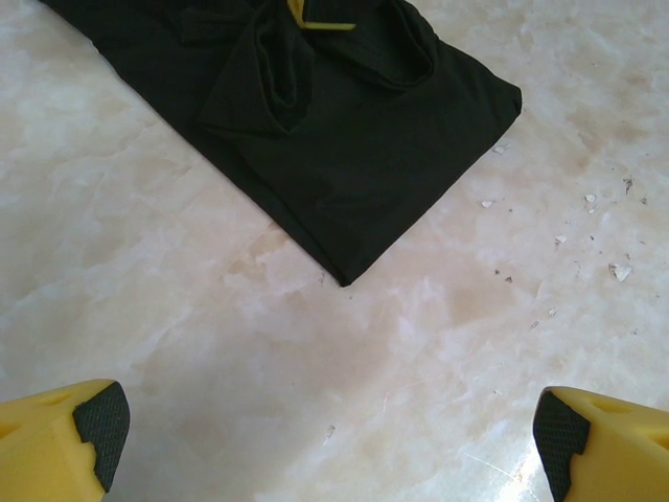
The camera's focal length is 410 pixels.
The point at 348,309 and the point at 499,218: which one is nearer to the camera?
The nearer one is the point at 348,309.
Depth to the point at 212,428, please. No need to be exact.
I'd say 8 inches.
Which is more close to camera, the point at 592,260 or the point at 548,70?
the point at 592,260
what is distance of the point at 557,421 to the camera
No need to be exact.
3 inches or so.
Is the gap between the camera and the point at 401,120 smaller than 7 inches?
No
